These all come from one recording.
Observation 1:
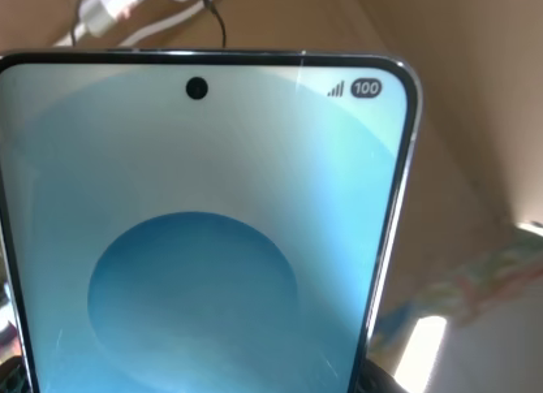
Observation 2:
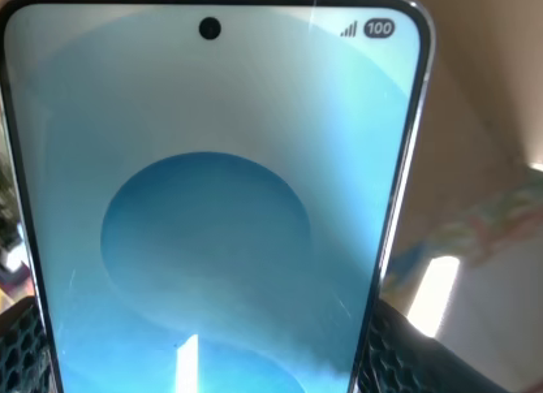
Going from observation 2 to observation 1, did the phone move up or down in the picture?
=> down
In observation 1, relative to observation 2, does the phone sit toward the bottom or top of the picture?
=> bottom
